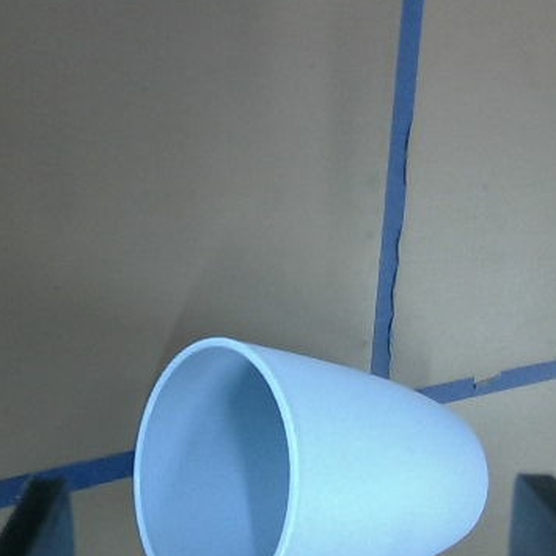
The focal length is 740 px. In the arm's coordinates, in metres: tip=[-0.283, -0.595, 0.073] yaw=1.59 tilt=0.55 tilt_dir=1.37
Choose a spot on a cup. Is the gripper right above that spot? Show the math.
Cup: at (352, 492)
Going straight down, the gripper lands at: (162, 389)
Offset right in the picture ≈ 0.024 m
Offset up in the picture ≈ -0.011 m
Picture right, in the arm's axes = (cos(yaw), sin(yaw)) = (cos(1.59), sin(1.59)) = (-0.019, 1.000)
Picture up, in the arm's axes = (-sin(yaw), cos(yaw)) = (-1.000, -0.019)
Move = offset right × picture right + offset up × picture up = 0.024 × (-0.019, 1.000) + (-0.011) × (-1.000, -0.019) = (0.011, 0.024) m
Target = tip + move = (-0.283, -0.595) + (0.011, 0.024) = (-0.272, -0.571) m
Length of the move = √(0.011² + 0.024²) = 0.026 m
Lined up (within 0.02 m)? 0.026 ≥ 0.02, so no
